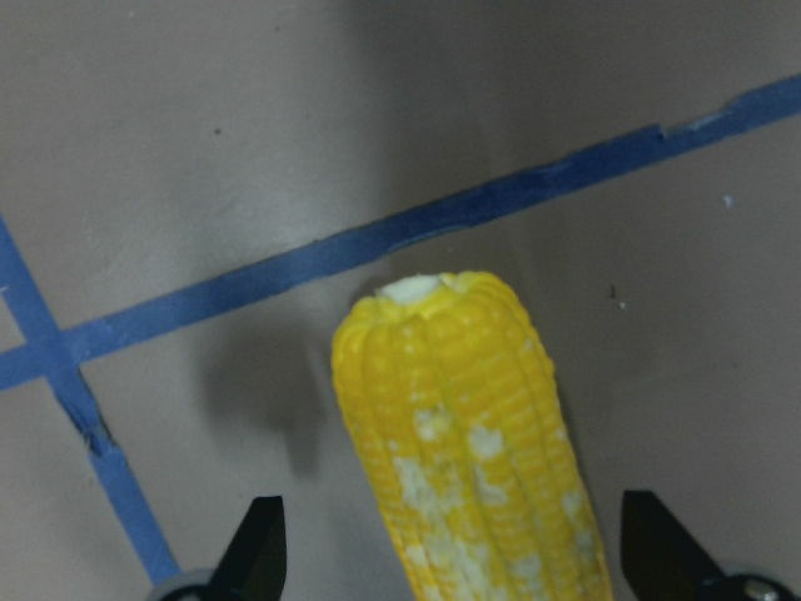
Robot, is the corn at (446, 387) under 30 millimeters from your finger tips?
no
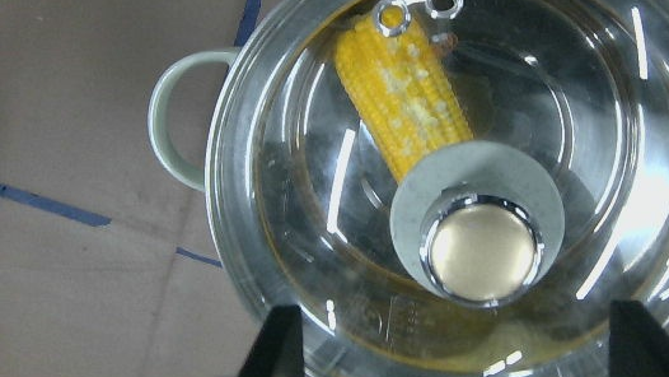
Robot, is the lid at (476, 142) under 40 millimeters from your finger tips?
no
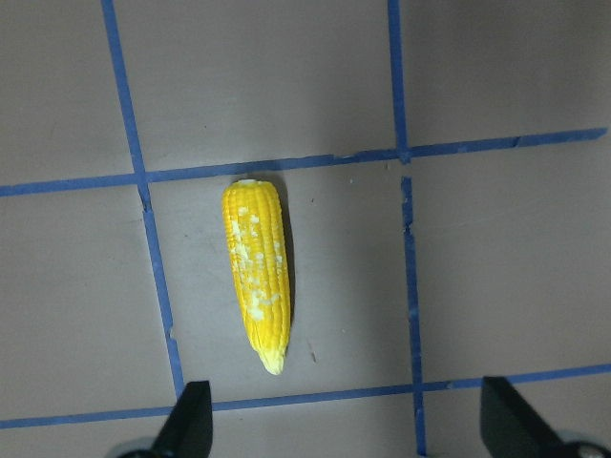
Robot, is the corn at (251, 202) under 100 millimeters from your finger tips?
no
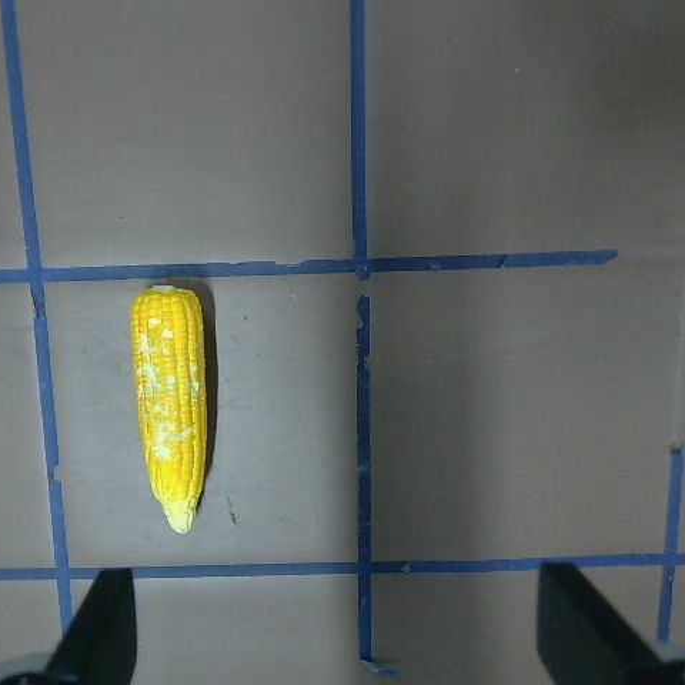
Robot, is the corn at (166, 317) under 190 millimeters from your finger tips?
no
